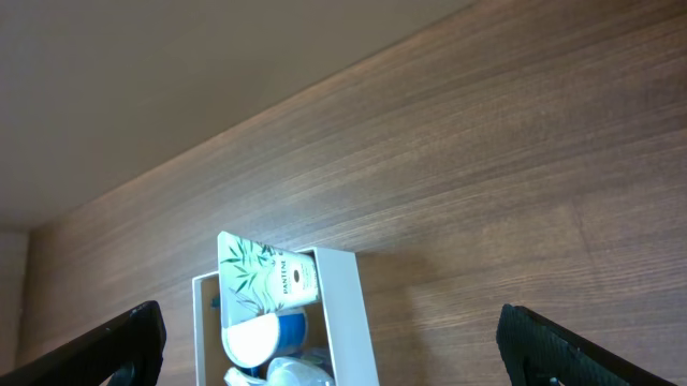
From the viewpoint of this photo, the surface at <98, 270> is 70.3 centimeters away.
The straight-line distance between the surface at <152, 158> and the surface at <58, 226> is 36.7 centimeters.
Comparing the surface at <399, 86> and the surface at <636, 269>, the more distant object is the surface at <399, 86>.
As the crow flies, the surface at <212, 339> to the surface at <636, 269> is 46.5 centimeters.
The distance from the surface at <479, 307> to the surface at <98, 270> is 72.2 centimeters.
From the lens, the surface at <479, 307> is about 38.0 centimeters away.
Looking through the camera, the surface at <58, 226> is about 80.6 centimeters away.
